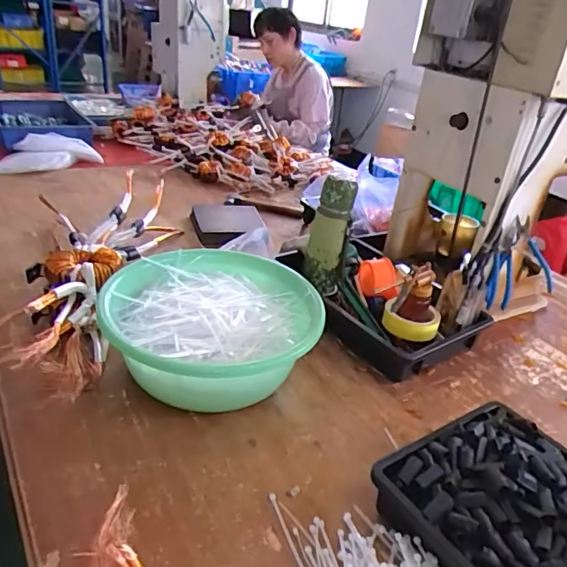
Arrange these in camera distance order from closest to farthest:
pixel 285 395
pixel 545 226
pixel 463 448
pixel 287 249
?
pixel 463 448
pixel 285 395
pixel 287 249
pixel 545 226

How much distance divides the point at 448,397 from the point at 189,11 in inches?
58.03

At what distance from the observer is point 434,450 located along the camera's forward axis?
577 millimetres

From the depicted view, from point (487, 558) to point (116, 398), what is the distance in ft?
1.574

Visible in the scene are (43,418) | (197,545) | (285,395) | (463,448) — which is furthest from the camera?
(285,395)

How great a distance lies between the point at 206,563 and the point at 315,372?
1.076ft

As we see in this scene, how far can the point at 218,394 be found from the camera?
0.632m

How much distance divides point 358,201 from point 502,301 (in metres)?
0.429

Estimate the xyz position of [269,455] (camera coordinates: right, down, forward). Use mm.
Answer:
(-18, 218, 637)

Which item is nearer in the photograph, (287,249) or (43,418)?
(43,418)

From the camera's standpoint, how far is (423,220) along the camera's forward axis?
3.631 feet

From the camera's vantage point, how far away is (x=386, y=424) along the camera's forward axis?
27.55 inches

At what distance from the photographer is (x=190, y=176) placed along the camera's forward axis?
1.436 m

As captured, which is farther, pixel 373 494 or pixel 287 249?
pixel 287 249

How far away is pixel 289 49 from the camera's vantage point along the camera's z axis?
192.0cm

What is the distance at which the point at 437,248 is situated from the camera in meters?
1.108

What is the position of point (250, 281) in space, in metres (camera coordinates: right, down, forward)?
(-0.055, -0.004, 0.829)

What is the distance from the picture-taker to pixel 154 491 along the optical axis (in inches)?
22.28

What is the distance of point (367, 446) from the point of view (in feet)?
2.157

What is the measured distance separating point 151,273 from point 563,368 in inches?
28.31

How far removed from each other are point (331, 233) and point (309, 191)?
37.1cm

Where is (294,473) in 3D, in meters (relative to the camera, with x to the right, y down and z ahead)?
(0.014, 0.232, 0.612)
